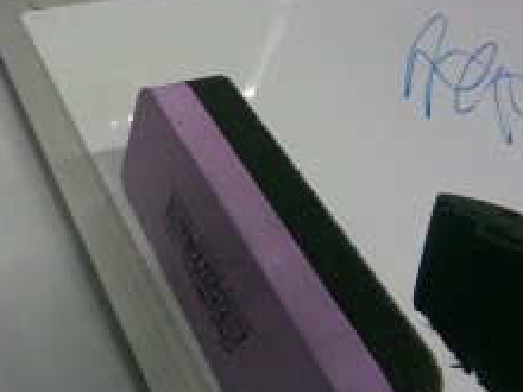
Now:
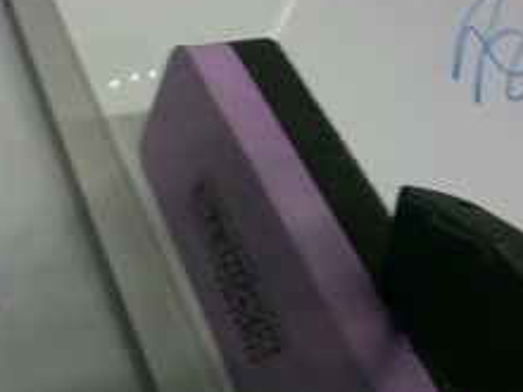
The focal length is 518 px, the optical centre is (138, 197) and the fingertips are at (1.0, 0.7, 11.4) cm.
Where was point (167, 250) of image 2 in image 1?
[151, 265]
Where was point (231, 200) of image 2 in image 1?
[196, 212]
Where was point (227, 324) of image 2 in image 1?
[205, 324]
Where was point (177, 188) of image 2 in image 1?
[154, 209]
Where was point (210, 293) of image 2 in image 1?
[188, 297]
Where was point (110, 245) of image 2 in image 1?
[100, 264]
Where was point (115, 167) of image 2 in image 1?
[101, 196]
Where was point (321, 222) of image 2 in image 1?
[269, 226]
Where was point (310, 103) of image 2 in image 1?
[258, 127]
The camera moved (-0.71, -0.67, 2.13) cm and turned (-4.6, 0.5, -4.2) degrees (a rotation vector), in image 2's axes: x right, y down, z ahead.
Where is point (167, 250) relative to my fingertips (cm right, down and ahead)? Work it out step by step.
Same point in image 1: (151, 265)
Lens distortion: small
Corrected for the turn = (151, 265) rotated by (4.6, -0.5, 4.2) degrees = (143, 224)
Shift in y = 224 - 250 = -26 px
Pixels from centre = 224 - 197 = 27 px
Depth = (focal length * move down - pixels from centre * move ahead) / shift = (518 * (-0.67) - 27 * 2.13) / (-26) = (-347.06 - 57.51) / (-26) = -404.57 / (-26) = 15.6 cm
Right of the camera = (x - centre x) * depth / focal length = (167 - 138) * 15.6 / 518 = 0.9 cm
Down from the camera = (y - centre y) * depth / focal length = (250 - 197) * 15.6 / 518 = 1.6 cm
Offset = (right, down, depth) - fingertips = (0.9, 1.6, 15.6) - (1.0, 0.7, 11.4) = (-0.1, 0.9, 4.2) cm
Would the fingertips close on that exact spot? no
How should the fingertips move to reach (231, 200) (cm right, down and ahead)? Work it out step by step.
Same point in image 1: (196, 212)
Lens distortion: small
Corrected for the turn = (196, 212) rotated by (4.6, -0.5, 4.2) degrees = (192, 174)
Shift in x = 192 - 231 = -39 px
Pixels from centre = 192 - 138 = 54 px
Depth = (focal length * move right - pixels from centre * move ahead) / shift = (518 * (-0.71) - 54 * 2.13) / (-39) = (-367.78 - 115.02) / (-39) = -482.8 / (-39) = 12.4 cm
Right of the camera = (x - centre x) * depth / focal length = (231 - 138) * 12.4 / 518 = 2.2 cm
Down from the camera = (y - centre y) * depth / focal length = (200 - 197) * 12.4 / 518 = 0.1 cm
Offset = (right, down, depth) - fingertips = (2.2, 0.1, 12.4) - (1.0, 0.7, 11.4) = (1.2, -0.6, 1.0) cm
Would the fingertips close on that exact spot? maybe
